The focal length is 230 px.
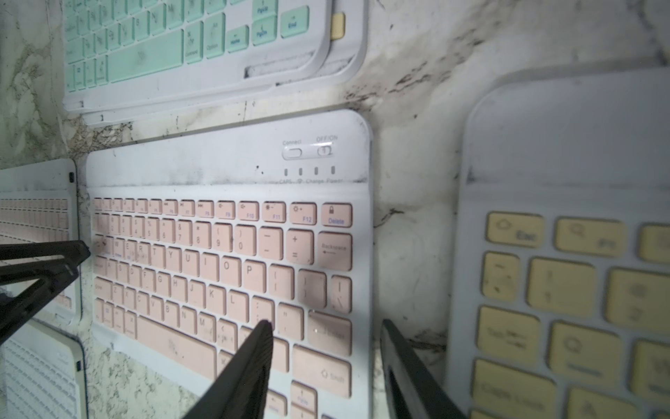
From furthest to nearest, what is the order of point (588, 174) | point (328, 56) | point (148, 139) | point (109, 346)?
point (109, 346), point (148, 139), point (328, 56), point (588, 174)

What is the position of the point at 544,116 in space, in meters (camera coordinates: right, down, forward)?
(0.068, -0.025, 0.073)

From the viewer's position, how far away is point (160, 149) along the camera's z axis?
0.158 m

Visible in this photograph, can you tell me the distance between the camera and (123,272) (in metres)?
0.187

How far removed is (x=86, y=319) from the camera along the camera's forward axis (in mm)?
220

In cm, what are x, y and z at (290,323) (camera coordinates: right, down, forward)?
(-1.8, 5.5, 11.7)

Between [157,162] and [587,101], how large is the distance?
0.213m

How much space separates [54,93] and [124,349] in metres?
0.253

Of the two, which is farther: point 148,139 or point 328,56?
point 148,139

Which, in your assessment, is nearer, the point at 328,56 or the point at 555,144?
the point at 555,144

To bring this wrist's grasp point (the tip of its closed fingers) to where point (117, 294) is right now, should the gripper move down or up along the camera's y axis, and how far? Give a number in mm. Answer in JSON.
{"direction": "down", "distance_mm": 20}

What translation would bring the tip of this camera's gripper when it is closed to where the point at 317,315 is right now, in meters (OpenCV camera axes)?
(-0.005, -0.002, 0.015)

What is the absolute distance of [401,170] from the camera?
9.2cm

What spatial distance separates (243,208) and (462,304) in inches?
4.25

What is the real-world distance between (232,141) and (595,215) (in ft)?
0.486

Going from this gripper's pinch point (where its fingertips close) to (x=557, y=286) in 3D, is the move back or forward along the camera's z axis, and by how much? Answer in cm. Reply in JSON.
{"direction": "back", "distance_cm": 2.4}

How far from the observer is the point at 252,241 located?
12.5cm

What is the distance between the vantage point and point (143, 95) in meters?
0.152

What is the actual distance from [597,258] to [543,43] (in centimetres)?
6.2

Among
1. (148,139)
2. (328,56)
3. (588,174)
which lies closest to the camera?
(588,174)

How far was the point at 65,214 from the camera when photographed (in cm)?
23.0

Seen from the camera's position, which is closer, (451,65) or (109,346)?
(451,65)

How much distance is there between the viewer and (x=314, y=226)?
0.110 meters

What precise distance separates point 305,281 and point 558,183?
0.326 feet

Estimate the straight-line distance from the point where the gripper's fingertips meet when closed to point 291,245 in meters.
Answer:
0.041

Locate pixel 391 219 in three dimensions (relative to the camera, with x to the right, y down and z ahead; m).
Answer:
(0.026, 0.006, 0.094)

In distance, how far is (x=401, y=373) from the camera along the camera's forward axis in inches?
2.80
